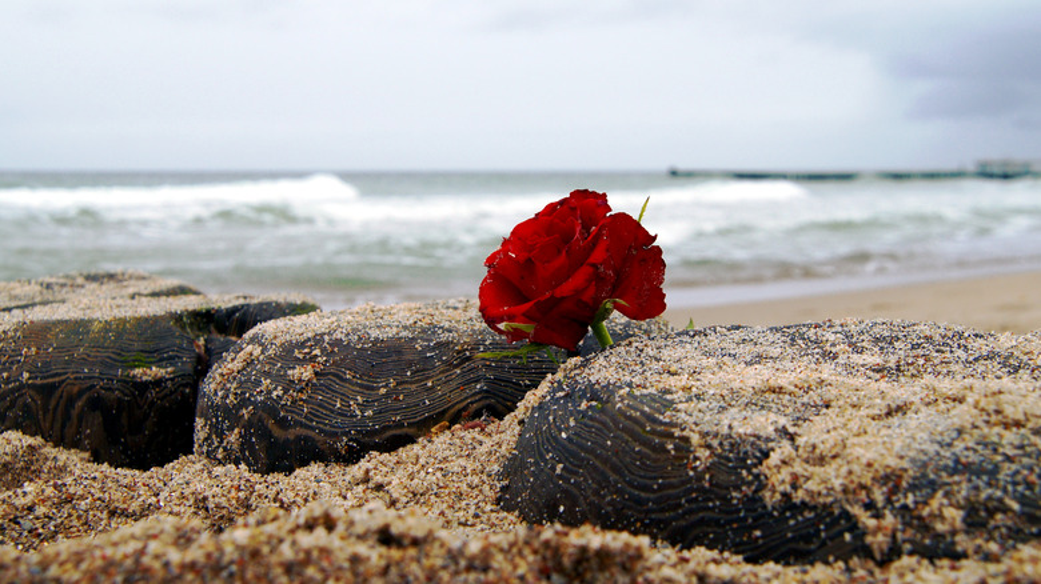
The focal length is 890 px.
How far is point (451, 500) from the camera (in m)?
0.38
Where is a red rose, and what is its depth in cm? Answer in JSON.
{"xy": [571, 272], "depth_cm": 36.9}
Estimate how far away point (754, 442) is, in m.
0.30
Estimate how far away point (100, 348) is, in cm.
51.1
